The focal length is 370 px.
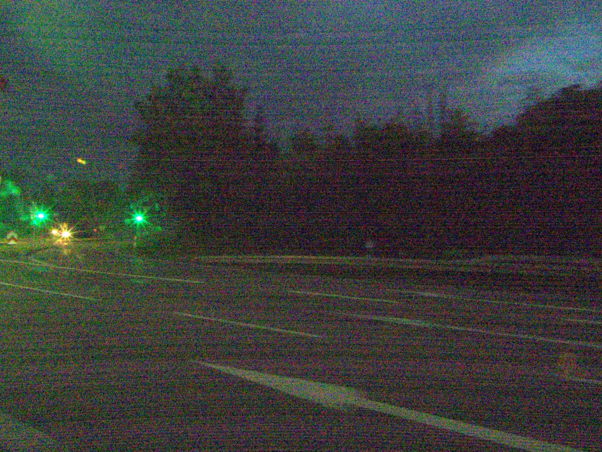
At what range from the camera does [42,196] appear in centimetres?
6235

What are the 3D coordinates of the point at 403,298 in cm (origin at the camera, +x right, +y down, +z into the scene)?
(250, 172, 923)

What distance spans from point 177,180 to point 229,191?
3.44 metres

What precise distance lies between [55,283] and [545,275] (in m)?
14.3

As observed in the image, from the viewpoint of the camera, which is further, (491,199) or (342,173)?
(342,173)

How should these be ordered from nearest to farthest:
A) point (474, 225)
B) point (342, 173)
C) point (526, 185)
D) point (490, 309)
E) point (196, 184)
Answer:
1. point (490, 309)
2. point (526, 185)
3. point (474, 225)
4. point (342, 173)
5. point (196, 184)

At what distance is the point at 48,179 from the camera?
204ft

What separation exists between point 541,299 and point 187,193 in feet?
84.2

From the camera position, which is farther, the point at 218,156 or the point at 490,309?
the point at 218,156

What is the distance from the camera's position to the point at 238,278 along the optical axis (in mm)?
12584

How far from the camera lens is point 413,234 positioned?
16.4 m

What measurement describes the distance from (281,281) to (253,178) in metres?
13.5

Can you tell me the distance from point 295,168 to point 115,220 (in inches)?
2150

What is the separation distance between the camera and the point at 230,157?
2870 cm

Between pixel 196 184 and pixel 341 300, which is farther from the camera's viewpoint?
pixel 196 184

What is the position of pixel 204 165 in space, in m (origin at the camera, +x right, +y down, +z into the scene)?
(-7.26, -4.37, 27.31)

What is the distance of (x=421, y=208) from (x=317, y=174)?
6316 mm

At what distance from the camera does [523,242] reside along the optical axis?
14.5 meters

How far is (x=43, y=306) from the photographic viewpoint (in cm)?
731

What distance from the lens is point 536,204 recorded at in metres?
14.2

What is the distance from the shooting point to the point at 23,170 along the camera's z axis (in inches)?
2364

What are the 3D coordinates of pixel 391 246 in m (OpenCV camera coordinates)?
(4.08, 0.89, 17.09)

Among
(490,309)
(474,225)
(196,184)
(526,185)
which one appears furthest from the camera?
(196,184)
